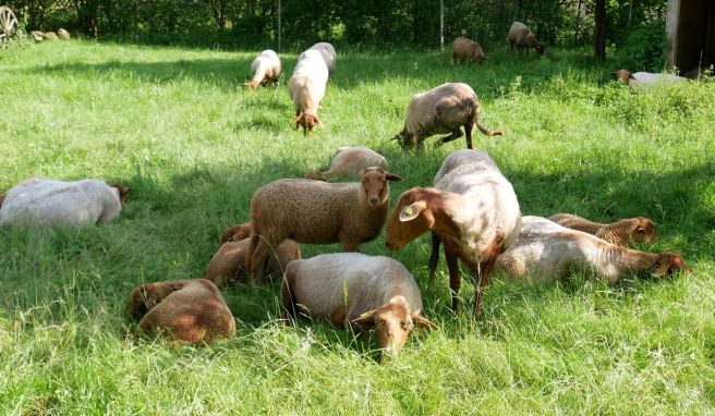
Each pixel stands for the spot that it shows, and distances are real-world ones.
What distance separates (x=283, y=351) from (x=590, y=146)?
20.2ft

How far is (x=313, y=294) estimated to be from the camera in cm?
498

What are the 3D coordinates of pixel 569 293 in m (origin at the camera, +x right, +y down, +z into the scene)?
(1.66, 0.67, 5.24)

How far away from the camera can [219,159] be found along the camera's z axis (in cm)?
848

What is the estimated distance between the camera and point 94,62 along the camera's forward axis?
16156 mm

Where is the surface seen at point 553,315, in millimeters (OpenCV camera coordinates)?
(1348, 740, 4605)

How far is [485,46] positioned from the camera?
20.1 metres

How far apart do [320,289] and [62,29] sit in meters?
22.4

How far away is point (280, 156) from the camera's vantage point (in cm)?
864

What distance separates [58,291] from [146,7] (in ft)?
74.8

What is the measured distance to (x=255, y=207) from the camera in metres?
5.78

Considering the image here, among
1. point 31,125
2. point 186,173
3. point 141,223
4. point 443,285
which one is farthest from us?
point 31,125

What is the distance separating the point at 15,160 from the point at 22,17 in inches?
694

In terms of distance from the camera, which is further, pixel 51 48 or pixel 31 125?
pixel 51 48

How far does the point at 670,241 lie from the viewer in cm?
618

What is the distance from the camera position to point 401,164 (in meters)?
8.32

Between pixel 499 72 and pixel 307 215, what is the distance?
952 cm

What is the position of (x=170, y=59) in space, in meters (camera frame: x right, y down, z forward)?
(-5.11, -4.06, 18.25)

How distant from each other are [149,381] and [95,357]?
393mm

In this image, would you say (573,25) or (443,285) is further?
(573,25)

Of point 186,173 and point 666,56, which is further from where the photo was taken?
point 666,56

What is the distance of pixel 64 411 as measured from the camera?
3541mm

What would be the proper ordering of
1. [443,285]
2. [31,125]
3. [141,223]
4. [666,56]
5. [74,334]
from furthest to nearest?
[666,56] → [31,125] → [141,223] → [443,285] → [74,334]
